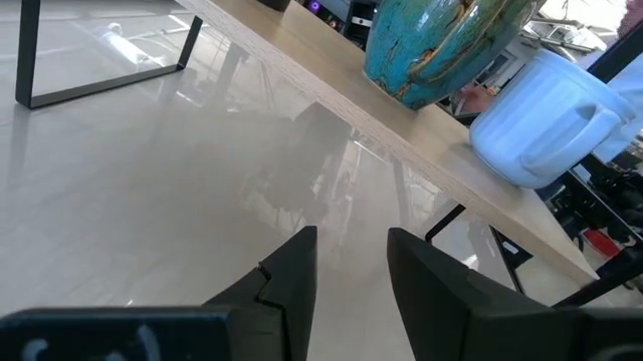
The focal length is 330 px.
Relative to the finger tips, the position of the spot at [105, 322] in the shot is lower.
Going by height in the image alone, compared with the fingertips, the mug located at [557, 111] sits higher.
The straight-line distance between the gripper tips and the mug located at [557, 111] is 23.0 centimetres.
